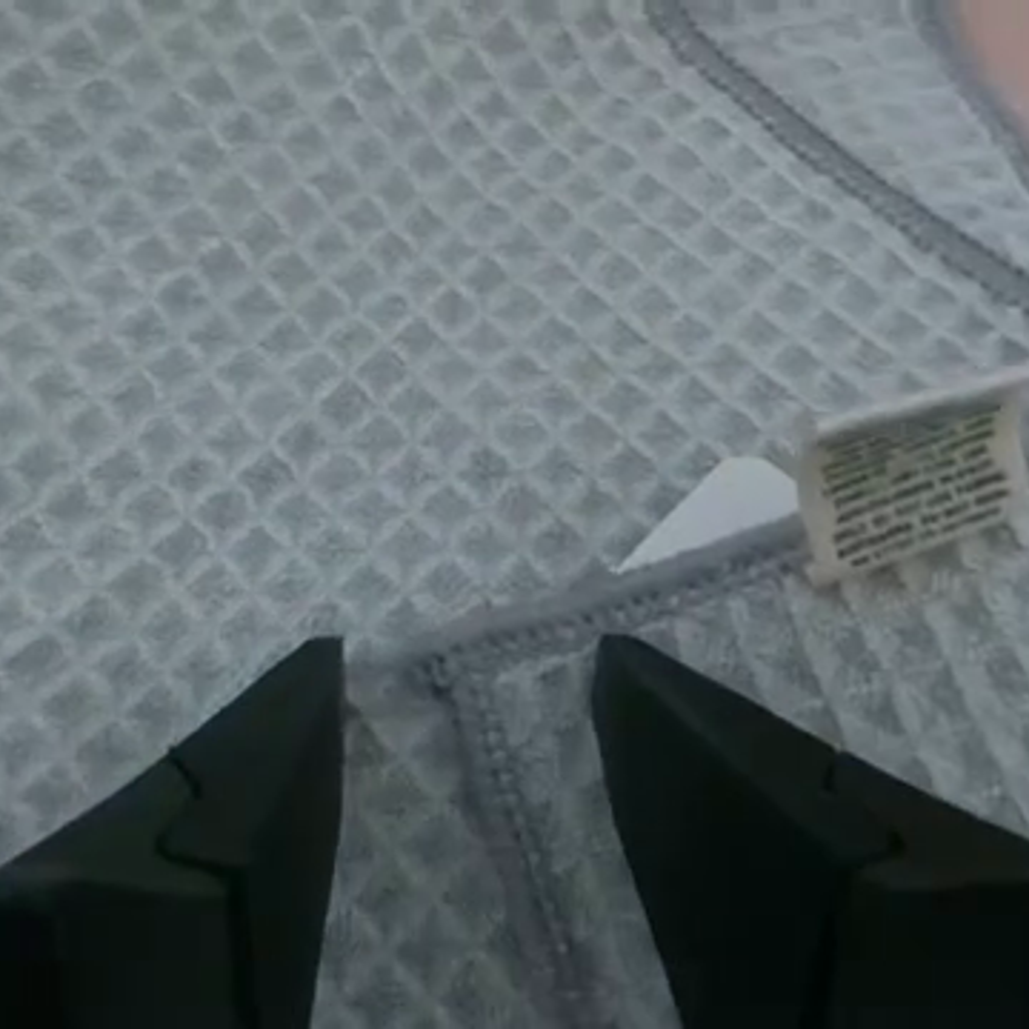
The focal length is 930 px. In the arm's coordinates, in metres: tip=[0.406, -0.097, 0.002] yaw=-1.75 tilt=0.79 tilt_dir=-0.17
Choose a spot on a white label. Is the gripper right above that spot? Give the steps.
White label: at (921, 490)
Going straight down, the gripper lands at: (474, 689)
Gap right in the image ≈ 0.058 m
Gap up in the image ≈ 0.024 m
Image right, in the arm's axes = (cos(yaw), sin(yaw)) = (cos(-1.75), sin(-1.75)) = (-0.178, -0.984)
Image up, in the arm's axes = (-sin(yaw), cos(yaw)) = (0.984, -0.178)
Move = gap right * image right + gap up * image up = 0.058 * (-0.178, -0.984) + 0.024 * (0.984, -0.178) = (0.013, -0.061) m
Goal = tip + move = (0.406, -0.097) + (0.013, -0.061) = (0.419, -0.158) m
Length of the move = sqrt(0.013^2 + (-0.061)^2) = 0.062 m
Lined up (within 0.02 m)? 0.062 >= 0.02, so no
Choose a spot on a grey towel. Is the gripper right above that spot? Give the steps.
Grey towel: at (184, 373)
Going straight down, the gripper lands at: (474, 689)
Gap right in the image ≈ -0.038 m
Gap up in the image ≈ 0.044 m
Image right, in the arm's axes = (cos(yaw), sin(yaw)) = (cos(-1.75), sin(-1.75)) = (-0.178, -0.984)
Image up, in the arm's axes = (-sin(yaw), cos(yaw)) = (0.984, -0.178)
Move = gap right * image right + gap up * image up = -0.038 * (-0.178, -0.984) + 0.044 * (0.984, -0.178) = (0.050, 0.030) m
Goal = tip + move = (0.406, -0.097) + (0.050, 0.030) = (0.456, -0.067) m
Length of the move = sqrt(0.050^2 + 0.030^2) = 0.058 m
Lined up (within 0.02 m)? 0.058 >= 0.02, so no
